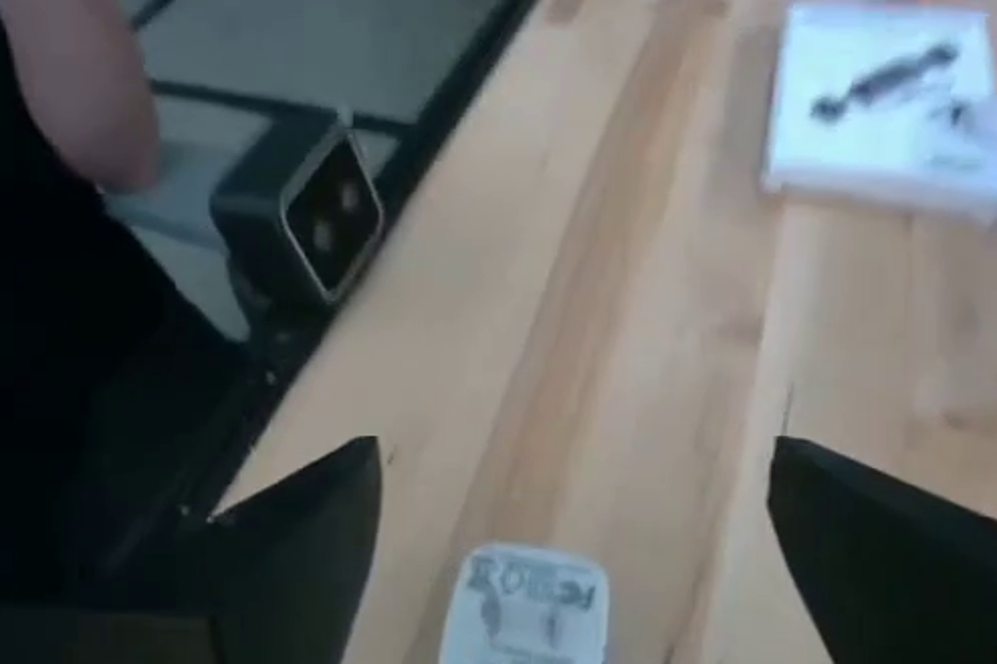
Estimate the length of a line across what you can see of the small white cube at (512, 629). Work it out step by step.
Real span ≈ 3.3 cm
Opposite edges: (446, 618), (603, 646)
Span in the image = √((603 − 446)² + (646 − 618)²) = 159 px
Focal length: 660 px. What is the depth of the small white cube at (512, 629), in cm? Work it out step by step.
Depth = focal length × real span / span in the image = 660 × 3.3 / 159 = 13.7 cm
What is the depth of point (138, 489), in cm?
20.5
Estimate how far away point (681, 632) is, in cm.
16.8
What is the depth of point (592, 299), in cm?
23.0
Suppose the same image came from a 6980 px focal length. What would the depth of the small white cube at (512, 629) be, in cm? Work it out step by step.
Depth = focal length × real span / span in the image = 6980 × 3.3 / 159 = 144.9 cm
